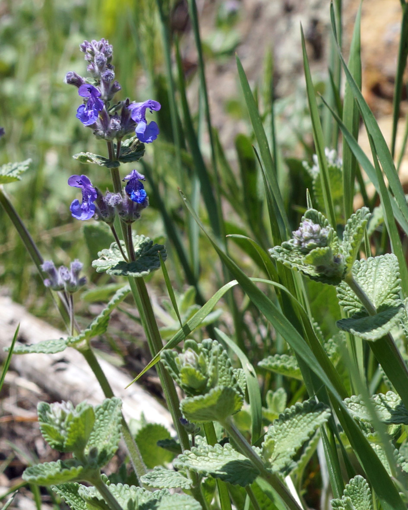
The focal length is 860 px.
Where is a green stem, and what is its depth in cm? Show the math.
Pixel: (124, 426)
Edges: (86, 346), (141, 485)
Apparent span = √((141 - 86)² + (485 - 346)²) = 149 px
Real span ≈ 5.5 cm
Depth = focal length × real span / apparent span = 860 × 5.5 / 149 = 31.7 cm
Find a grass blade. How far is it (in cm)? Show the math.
Pixel: (318, 138)
Edges: (300, 28), (334, 225)
Apparent span = √((334 - 300)² + (225 - 28)²) = 200 px
Real span ≈ 7.3 cm
Depth = focal length × real span / apparent span = 860 × 7.3 / 200 = 31.4 cm
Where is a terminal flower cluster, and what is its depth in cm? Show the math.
Pixel: (103, 96)
Edges: (80, 45), (143, 142)
Apparent span = √((143 - 80)² + (142 - 45)²) = 116 px
Real span ≈ 3.7 cm
Depth = focal length × real span / apparent span = 860 × 3.7 / 116 = 27.4 cm
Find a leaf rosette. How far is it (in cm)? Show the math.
Pixel: (206, 381)
Edges: (183, 347), (228, 416)
Apparent span = √((228 - 183)² + (416 - 347)²) = 82 px
Real span ≈ 2.3 cm
Depth = focal length × real span / apparent span = 860 × 2.3 / 82 = 24.1 cm
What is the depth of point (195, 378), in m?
0.234
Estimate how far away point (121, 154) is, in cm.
27.9
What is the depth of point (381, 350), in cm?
25.6
